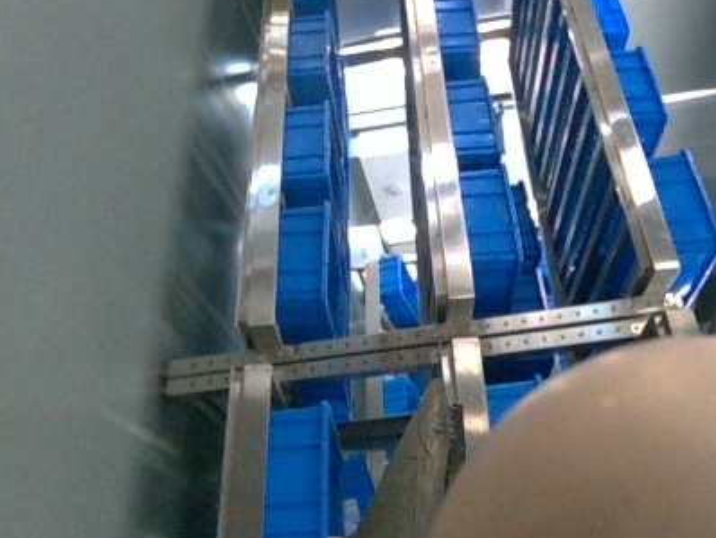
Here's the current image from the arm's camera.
The camera sees pixel (607, 506) at a depth of 7.2 centimeters.
Along the camera's viewing axis, pixel (680, 483) is 7.0 centimeters out.
The distance of pixel (538, 466) from pixel (607, 506) is about 0.9 centimeters.
Comparing pixel (394, 481) and pixel (535, 517), the more distant object is pixel (394, 481).
In this image, the depth of pixel (513, 520) is roughly 7.6 centimeters.
